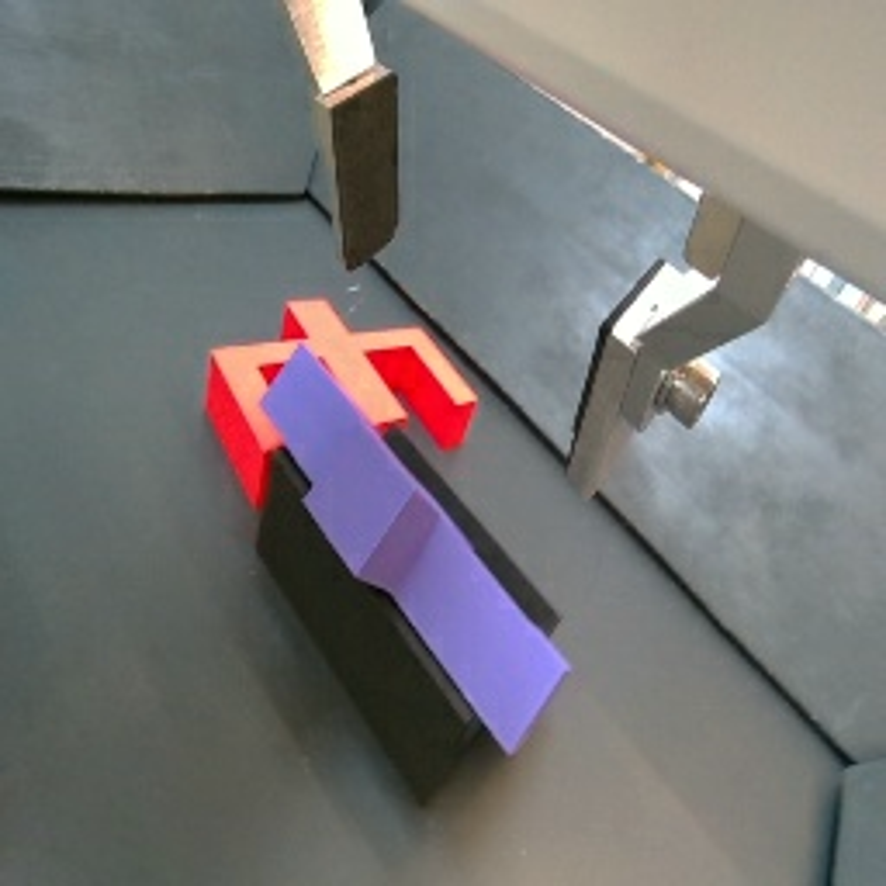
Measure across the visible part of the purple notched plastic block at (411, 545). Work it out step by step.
True size ≈ 3.7 cm
Endpoints: (369, 580), (447, 516)
Size in the image = √((447 − 369)² + (580 − 516)²) = 101 px
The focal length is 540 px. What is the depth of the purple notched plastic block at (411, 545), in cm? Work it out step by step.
Distance = focal length × true size ÷ size in the image = 540 × 3.7 ÷ 101 = 19.8 cm
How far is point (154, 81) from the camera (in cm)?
42.9
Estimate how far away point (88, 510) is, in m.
0.245
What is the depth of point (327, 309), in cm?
36.6
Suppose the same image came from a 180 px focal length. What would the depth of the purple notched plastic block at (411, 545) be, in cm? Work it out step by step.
Distance = focal length × true size ÷ size in the image = 180 × 3.7 ÷ 101 = 6.6 cm
